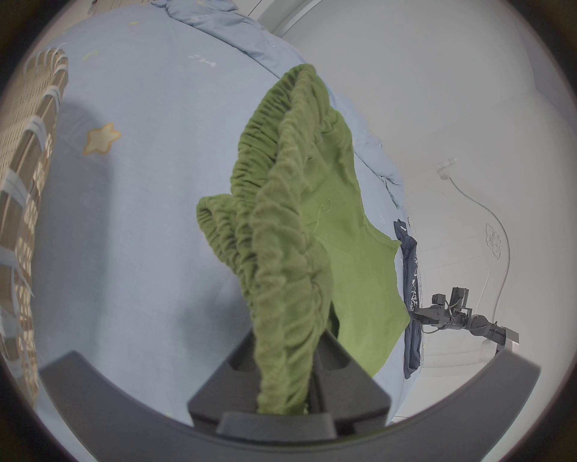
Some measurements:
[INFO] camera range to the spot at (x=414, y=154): 47.0 inches.
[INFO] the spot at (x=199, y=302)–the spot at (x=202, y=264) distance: 1.1 inches.
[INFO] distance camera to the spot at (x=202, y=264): 4.2 inches.
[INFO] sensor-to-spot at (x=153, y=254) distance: 3.4 inches.
